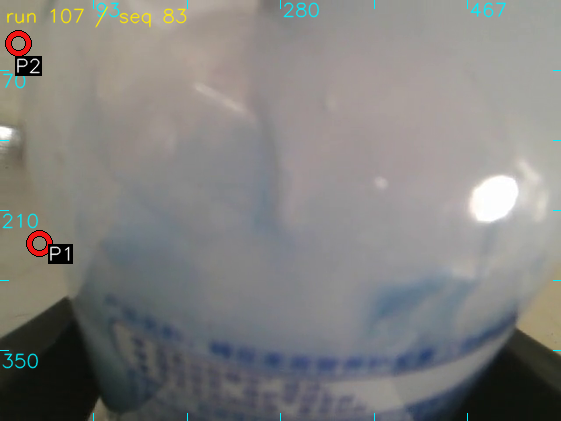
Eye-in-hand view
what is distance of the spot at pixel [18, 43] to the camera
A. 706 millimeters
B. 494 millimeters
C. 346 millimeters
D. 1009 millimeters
C. 346 millimeters
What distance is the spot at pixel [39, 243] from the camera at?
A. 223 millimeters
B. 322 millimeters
A. 223 millimeters
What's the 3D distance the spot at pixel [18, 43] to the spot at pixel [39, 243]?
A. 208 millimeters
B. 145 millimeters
A. 208 millimeters
